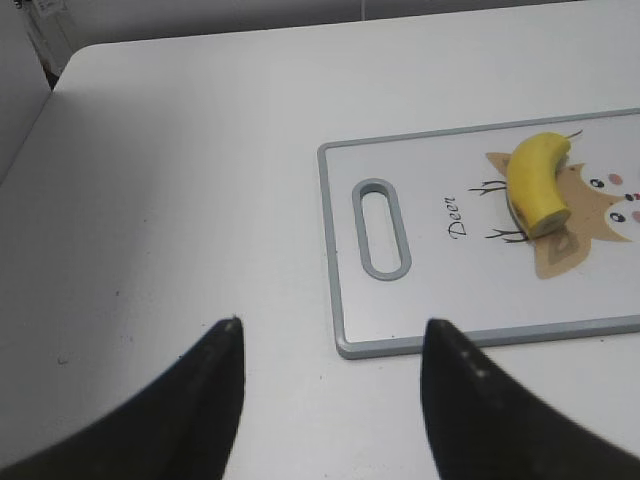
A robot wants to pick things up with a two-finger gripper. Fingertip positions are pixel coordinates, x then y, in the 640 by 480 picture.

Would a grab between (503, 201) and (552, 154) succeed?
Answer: No

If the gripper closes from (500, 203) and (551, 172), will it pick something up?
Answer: No

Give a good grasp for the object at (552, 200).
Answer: [[490, 181], [564, 194]]

